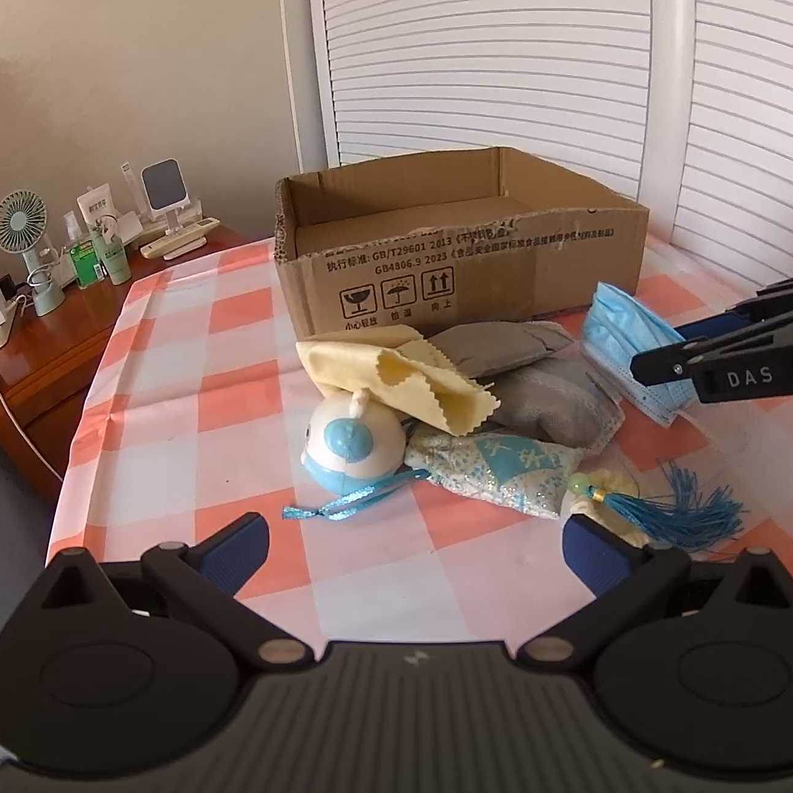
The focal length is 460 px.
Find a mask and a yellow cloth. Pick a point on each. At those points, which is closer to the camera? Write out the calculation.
Mask: at (622, 329), depth ≈ 21.9 cm
Yellow cloth: at (391, 362), depth ≈ 16.8 cm
Depths: 16.8 < 21.9
Answer: yellow cloth
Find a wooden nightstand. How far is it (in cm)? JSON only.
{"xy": [49, 359], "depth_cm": 44.0}
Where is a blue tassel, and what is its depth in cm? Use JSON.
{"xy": [690, 521], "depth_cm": 17.6}
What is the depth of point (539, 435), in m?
0.227
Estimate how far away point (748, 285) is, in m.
0.395
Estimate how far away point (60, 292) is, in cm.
56.1
